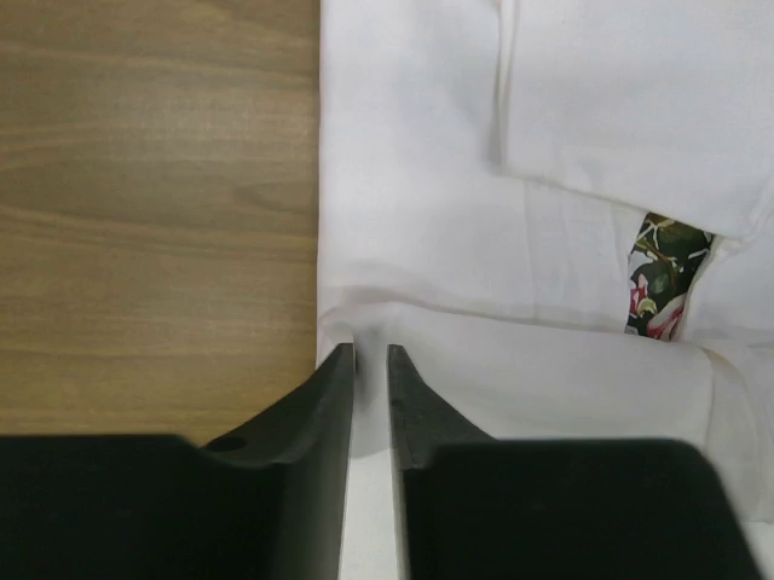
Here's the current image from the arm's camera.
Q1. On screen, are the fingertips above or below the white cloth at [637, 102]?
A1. The fingertips appear below the white cloth at [637, 102] in the image.

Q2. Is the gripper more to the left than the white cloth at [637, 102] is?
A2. Yes.

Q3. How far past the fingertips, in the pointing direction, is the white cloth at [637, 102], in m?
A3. It's 0.077 metres.

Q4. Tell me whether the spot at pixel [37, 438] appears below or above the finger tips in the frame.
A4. In the frame, the spot at pixel [37, 438] is below the finger tips.

